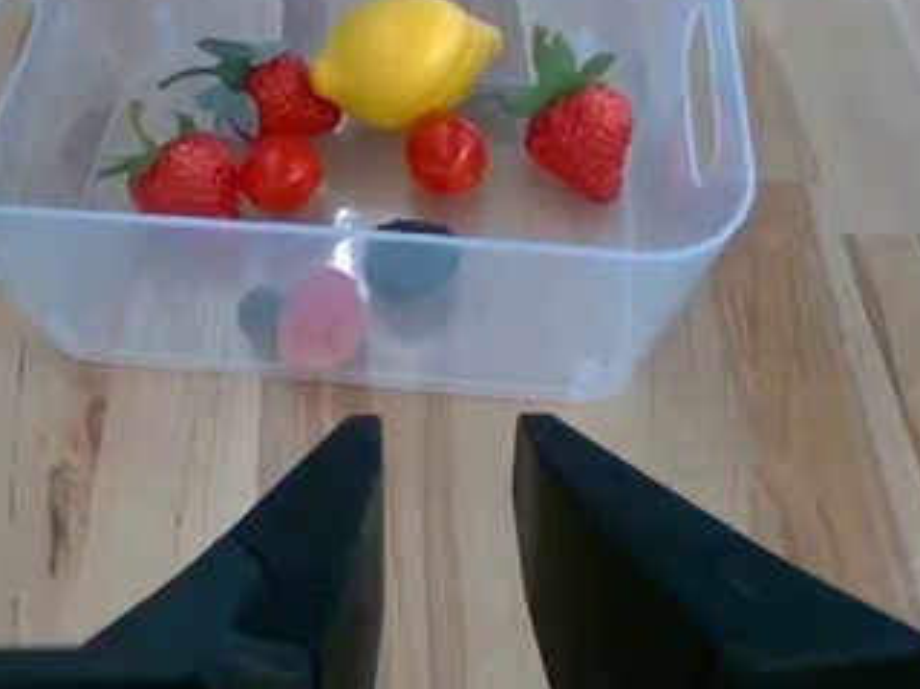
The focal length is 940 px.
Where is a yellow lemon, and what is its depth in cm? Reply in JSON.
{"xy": [408, 50], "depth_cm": 27.6}
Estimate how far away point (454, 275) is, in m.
0.21
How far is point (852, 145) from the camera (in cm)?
31.0
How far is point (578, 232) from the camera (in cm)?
29.3
